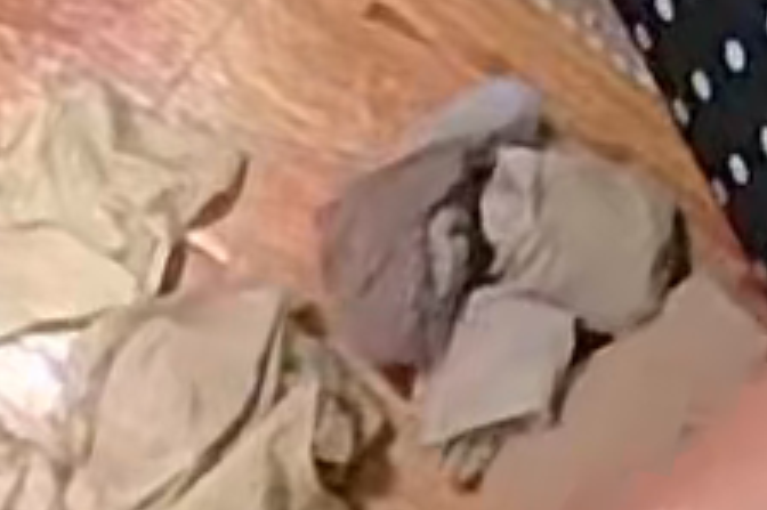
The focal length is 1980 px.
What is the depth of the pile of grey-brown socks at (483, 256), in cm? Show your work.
Opposite edges: (370, 367), (619, 159)
Actual span ≈ 9.9 cm
Span in pixels = sqrt((619 - 370)^2 + (367 - 159)^2) = 324 px
Distance = focal length * actual span / span in pixels = 1980 * 9.9 / 324 = 60.5 cm
